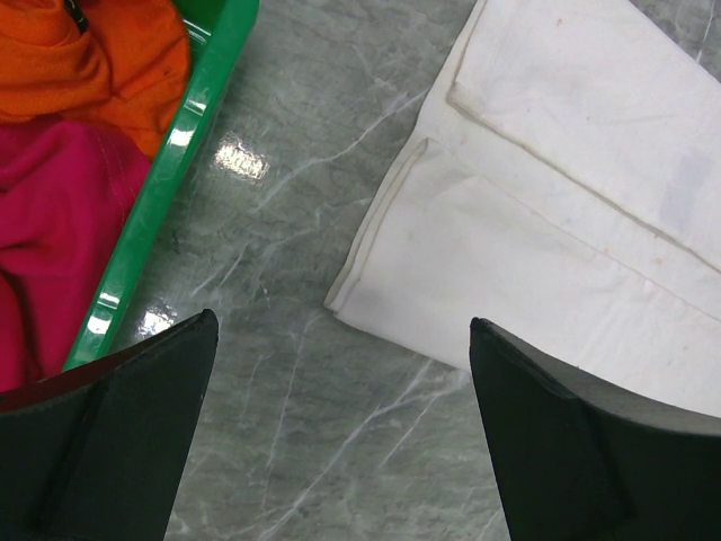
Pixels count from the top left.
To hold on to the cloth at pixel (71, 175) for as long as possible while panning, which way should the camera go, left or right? Left
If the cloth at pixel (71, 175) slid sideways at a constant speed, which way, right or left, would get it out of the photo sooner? Left
